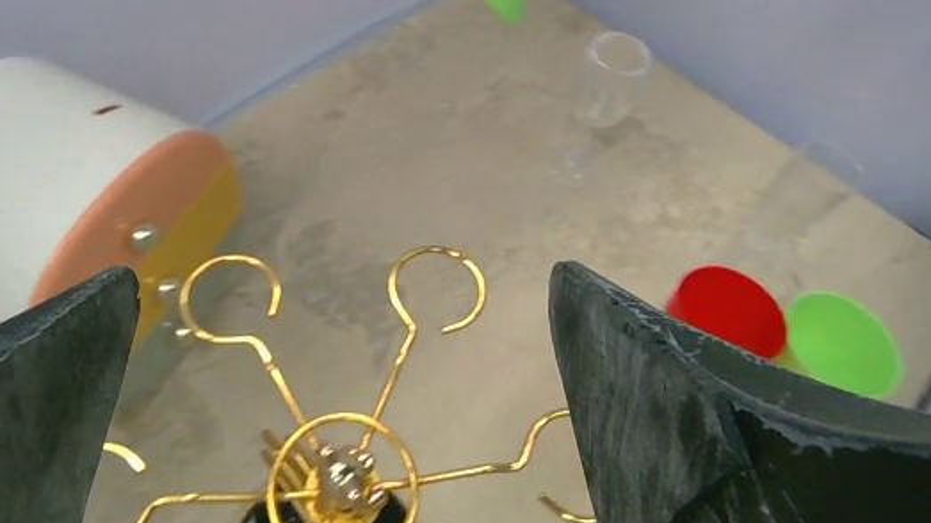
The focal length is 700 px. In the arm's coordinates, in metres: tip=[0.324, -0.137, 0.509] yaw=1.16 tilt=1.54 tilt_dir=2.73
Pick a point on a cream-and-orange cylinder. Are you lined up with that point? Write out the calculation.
Cream-and-orange cylinder: at (27, 178)
Going straight down, the gripper lands at: (333, 501)
Gap right in the image ≈ -0.205 m
Gap up in the image ≈ 0.204 m
Image right, in the arm's axes = (cos(yaw), sin(yaw)) = (cos(1.16), sin(1.16)) = (0.399, 0.917)
Image up, in the arm's axes = (-sin(yaw), cos(yaw)) = (-0.917, 0.399)
Move = gap right × image right + gap up × image up = -0.205 × (0.399, 0.917) + 0.204 × (-0.917, 0.399) = (-0.269, -0.107) m
New position = tip + move = (0.324, -0.137) + (-0.269, -0.107) = (0.055, -0.244) m
Length of the move = √((-0.269)² + (-0.107)²) = 0.289 m
Lined up (within 0.02 m)? 0.289 ≥ 0.02, so no
